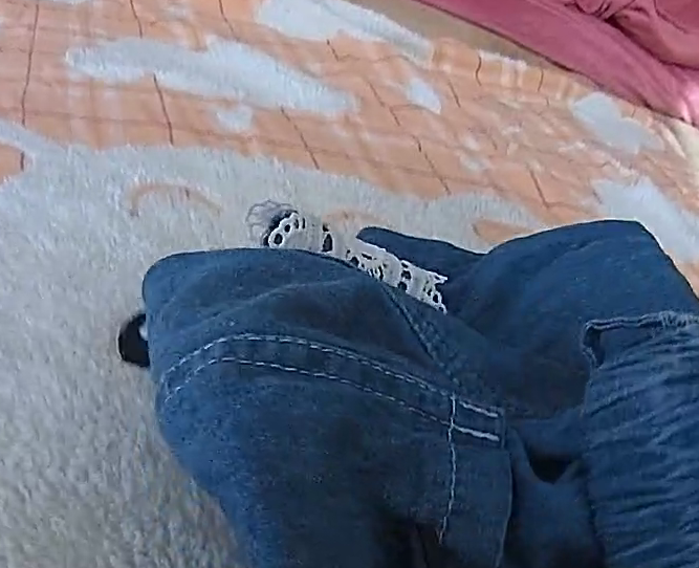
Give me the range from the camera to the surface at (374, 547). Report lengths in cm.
10.4 centimeters
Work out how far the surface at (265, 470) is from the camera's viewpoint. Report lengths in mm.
103 millimeters
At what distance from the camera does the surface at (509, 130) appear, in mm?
462 millimeters
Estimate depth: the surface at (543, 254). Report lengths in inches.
8.1 inches
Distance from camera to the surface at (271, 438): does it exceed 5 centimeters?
yes
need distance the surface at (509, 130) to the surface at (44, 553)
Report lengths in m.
0.419 meters
